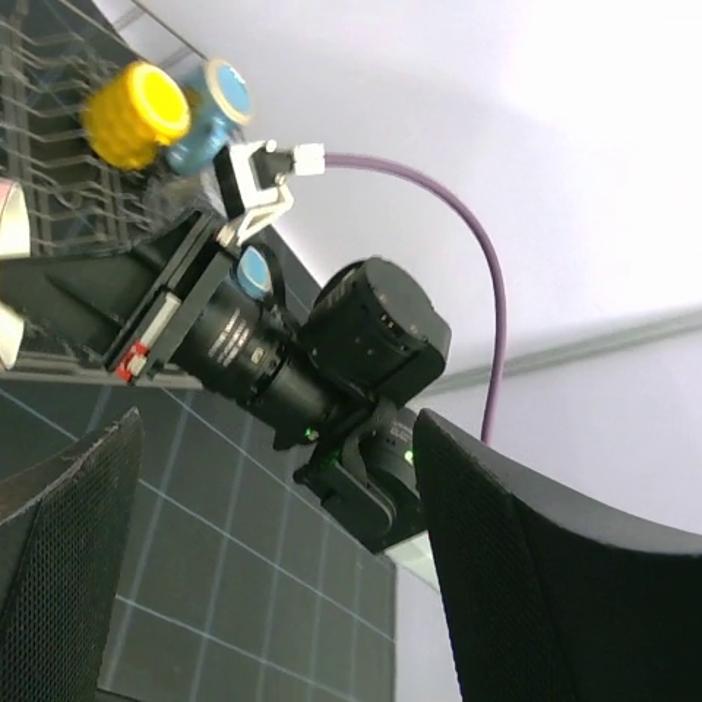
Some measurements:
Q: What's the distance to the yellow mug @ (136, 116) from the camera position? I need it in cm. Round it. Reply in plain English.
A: Approximately 59 cm.
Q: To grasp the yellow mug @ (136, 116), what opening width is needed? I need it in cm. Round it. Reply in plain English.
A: Approximately 8 cm.
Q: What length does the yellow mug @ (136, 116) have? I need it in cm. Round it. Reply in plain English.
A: My estimate is 12 cm.
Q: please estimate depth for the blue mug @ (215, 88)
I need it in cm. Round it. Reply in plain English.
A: I'd say 67 cm.
